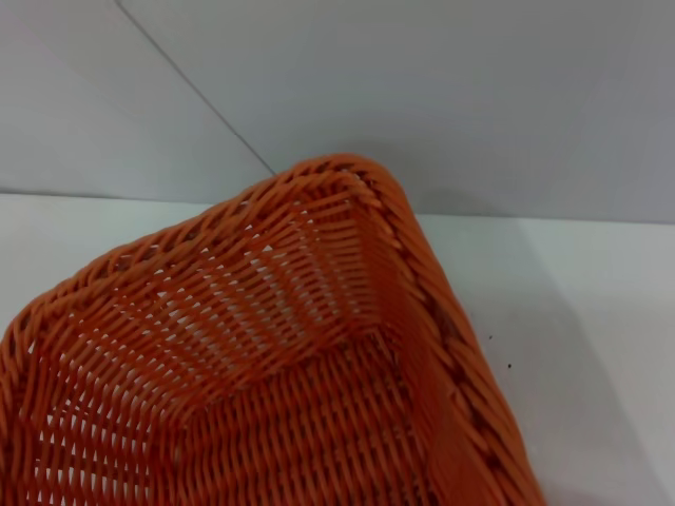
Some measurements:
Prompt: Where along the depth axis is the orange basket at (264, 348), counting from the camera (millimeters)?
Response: 321 millimeters

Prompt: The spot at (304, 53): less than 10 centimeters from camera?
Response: No

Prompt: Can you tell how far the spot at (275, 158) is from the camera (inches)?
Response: 13.3 inches

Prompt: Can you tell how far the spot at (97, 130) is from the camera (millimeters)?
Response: 378 millimeters

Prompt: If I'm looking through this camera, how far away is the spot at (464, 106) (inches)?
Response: 9.8 inches

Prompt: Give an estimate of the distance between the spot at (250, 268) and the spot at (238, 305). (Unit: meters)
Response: 0.024 meters

